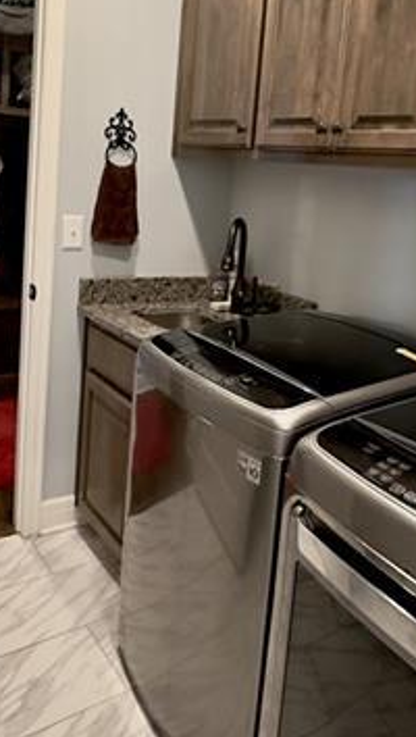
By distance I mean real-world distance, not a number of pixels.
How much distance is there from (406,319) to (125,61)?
139 cm

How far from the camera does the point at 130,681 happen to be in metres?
1.99

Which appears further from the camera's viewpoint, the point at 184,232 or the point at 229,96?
the point at 184,232

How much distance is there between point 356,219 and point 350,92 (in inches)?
21.4

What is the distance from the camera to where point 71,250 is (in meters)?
2.37

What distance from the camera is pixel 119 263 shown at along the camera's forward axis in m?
2.48

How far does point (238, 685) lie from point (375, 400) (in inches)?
26.1

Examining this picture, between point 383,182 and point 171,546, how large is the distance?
1238 millimetres

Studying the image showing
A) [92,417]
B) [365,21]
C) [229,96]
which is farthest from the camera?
[92,417]

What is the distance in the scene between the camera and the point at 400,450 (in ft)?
3.63

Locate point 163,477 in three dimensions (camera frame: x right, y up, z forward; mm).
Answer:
(-99, -252, 1638)

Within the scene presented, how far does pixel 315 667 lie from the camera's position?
3.91 feet

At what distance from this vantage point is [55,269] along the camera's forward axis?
235cm

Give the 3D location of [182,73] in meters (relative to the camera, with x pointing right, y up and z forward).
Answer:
(-0.10, 1.14, 2.31)

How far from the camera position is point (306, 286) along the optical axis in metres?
2.30

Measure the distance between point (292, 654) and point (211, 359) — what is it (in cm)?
65

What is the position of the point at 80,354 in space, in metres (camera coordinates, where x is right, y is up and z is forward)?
(-0.47, 0.07, 2.49)

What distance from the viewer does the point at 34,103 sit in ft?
7.29

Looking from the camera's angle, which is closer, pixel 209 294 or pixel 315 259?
pixel 315 259

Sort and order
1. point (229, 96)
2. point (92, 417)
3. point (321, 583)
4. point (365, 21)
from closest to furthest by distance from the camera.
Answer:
1. point (321, 583)
2. point (365, 21)
3. point (229, 96)
4. point (92, 417)

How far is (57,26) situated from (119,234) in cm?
75

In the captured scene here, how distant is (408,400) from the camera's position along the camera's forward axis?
137 centimetres
